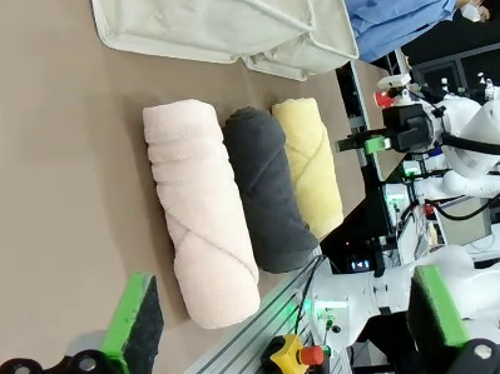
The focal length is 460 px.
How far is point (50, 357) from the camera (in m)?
0.274
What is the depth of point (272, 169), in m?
0.544
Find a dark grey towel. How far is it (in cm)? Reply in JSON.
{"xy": [283, 242], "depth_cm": 53.9}
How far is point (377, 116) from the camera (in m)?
2.149
